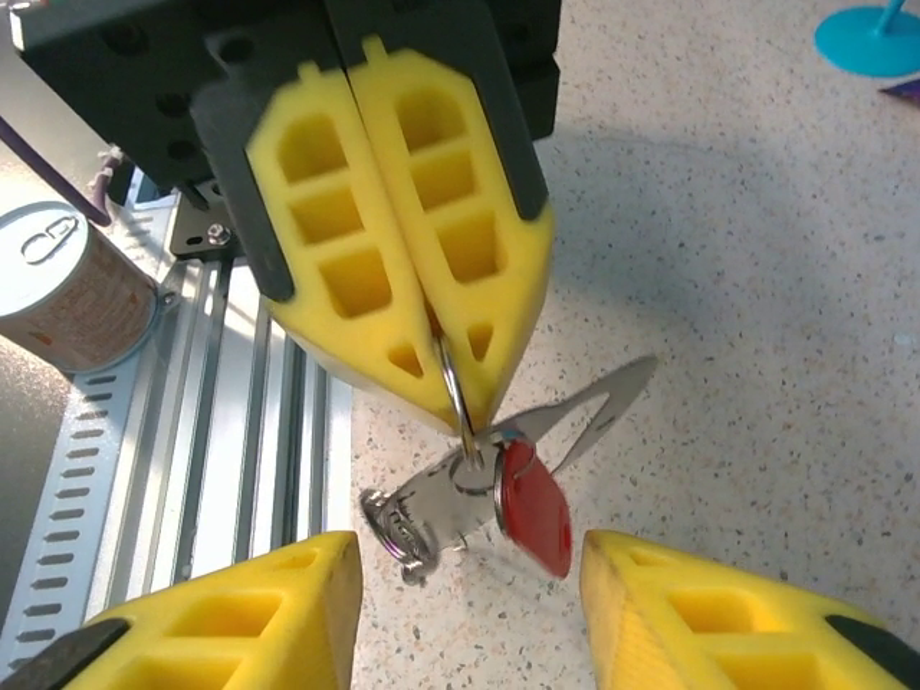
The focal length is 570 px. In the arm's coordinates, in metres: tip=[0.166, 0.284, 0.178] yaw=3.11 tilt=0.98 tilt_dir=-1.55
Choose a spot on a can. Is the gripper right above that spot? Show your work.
Can: pixel (72, 295)
Spot straight below the gripper: (506, 626)
Error right in the image ≈ -0.208 m
Error up in the image ≈ 0.148 m
Image right, in the arm's axes = (cos(yaw), sin(yaw)) = (cos(3.11), sin(3.11)) = (-1.000, 0.032)
Image up, in the arm's axes = (-sin(yaw), cos(yaw)) = (-0.032, -1.000)
Move = error right × image right + error up × image up = -0.208 × (-1.000, 0.032) + 0.148 × (-0.032, -1.000) = (0.203, -0.155) m
Target = tip + move = (0.166, 0.284) + (0.203, -0.155) = (0.369, 0.129) m
Length of the move = √(0.203² + (-0.155)²) = 0.255 m
Lined up (within 0.02 m)? 0.255 ≥ 0.02, so no
